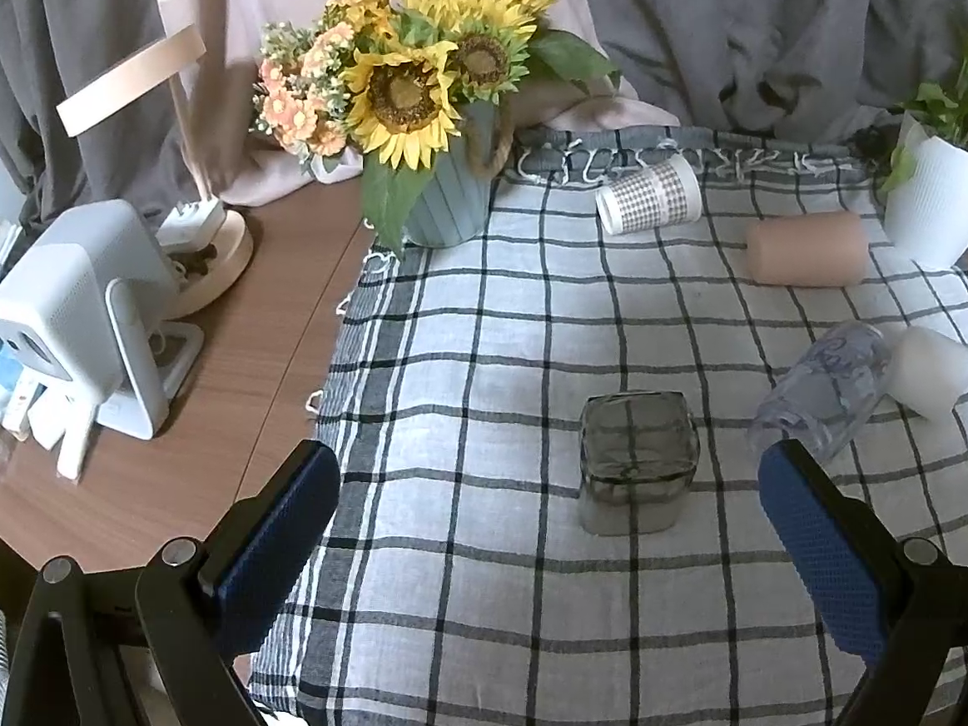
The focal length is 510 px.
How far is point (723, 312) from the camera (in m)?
0.43
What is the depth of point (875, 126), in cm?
55.2
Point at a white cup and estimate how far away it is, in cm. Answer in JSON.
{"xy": [662, 192], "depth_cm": 48.3}
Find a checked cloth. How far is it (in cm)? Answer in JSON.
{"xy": [454, 618], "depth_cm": 26.6}
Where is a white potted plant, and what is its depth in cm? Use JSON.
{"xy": [963, 136], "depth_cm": 38.8}
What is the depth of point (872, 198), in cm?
54.5
